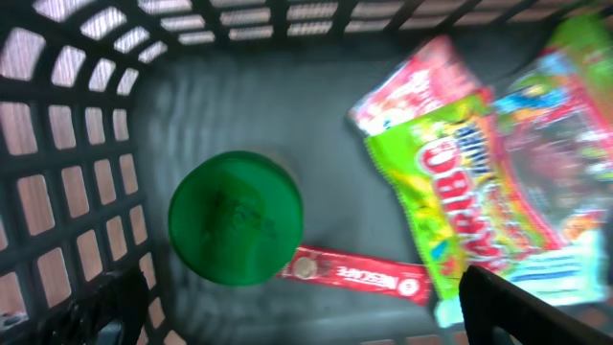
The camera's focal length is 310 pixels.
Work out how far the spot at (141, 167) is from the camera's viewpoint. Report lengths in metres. 0.216 metres from the camera.
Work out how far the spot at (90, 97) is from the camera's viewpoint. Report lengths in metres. 0.168 metres from the camera.
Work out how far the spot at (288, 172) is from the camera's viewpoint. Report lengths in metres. 0.233 metres from the camera.
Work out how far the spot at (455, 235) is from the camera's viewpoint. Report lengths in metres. 0.212 metres from the camera.
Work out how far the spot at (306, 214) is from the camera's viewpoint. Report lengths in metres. 0.238 metres from the camera.
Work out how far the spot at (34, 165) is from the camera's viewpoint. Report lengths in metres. 0.136 metres from the camera.
